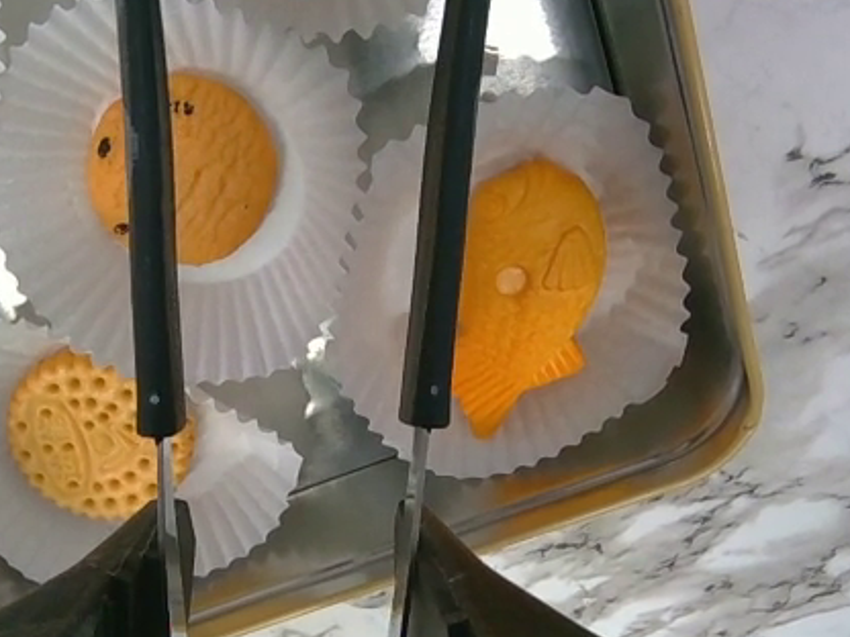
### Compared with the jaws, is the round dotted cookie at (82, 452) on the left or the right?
left

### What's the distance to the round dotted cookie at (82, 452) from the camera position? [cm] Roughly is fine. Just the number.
21

